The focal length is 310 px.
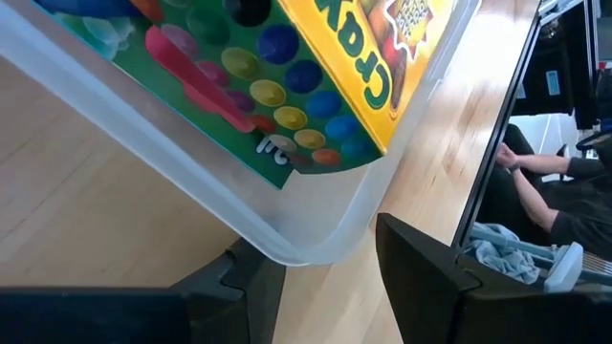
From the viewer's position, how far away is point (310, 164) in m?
0.100

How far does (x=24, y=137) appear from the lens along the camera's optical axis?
67 millimetres

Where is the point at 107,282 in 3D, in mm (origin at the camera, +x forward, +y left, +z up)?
(79, 52, -28)

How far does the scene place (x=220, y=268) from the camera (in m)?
0.066

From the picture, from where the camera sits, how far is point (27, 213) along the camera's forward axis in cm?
6.8

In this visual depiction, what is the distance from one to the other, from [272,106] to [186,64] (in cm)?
2.4

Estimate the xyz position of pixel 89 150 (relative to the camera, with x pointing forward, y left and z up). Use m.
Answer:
(0.076, 0.054, 0.006)

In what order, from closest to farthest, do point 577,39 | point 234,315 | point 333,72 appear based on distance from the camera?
point 234,315
point 333,72
point 577,39

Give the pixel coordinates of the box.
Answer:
[316, 240]

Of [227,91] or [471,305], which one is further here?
[227,91]

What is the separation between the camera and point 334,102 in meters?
0.077

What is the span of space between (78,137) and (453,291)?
0.091m

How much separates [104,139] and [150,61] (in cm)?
2.3

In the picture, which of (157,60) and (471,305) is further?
(157,60)

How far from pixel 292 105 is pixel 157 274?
0.061 meters

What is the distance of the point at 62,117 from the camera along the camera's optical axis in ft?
0.237

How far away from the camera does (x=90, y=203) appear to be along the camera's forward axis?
0.249 feet

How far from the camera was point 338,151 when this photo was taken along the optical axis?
9.1 centimetres
